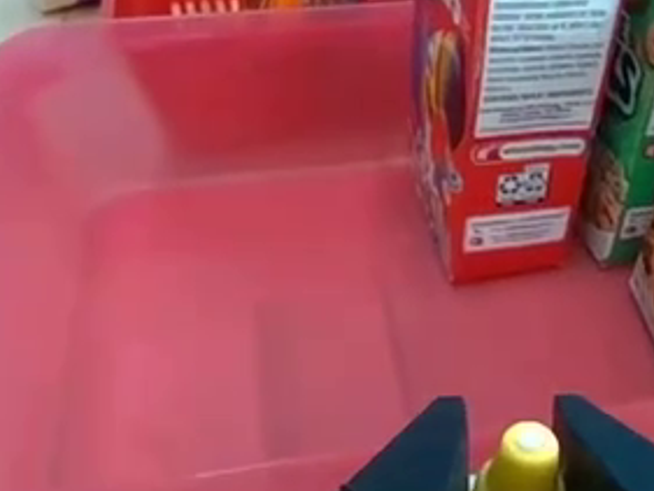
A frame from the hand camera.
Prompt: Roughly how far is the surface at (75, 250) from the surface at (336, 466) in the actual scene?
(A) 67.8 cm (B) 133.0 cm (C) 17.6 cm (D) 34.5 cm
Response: (C) 17.6 cm

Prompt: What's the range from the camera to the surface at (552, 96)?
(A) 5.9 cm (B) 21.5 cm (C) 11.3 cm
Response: (B) 21.5 cm

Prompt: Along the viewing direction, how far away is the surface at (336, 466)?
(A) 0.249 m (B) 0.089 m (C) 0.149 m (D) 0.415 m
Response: (C) 0.149 m

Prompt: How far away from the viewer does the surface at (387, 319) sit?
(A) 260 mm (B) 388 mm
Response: (A) 260 mm

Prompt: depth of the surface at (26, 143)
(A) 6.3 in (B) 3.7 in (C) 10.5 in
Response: (C) 10.5 in

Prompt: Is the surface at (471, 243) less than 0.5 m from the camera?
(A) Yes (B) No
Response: (A) Yes

